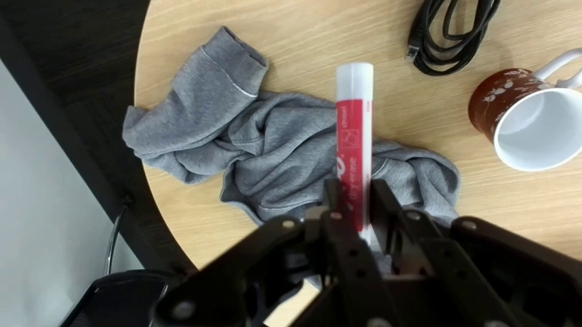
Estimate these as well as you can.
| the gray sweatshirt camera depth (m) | 0.416 |
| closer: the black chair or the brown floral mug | brown floral mug |
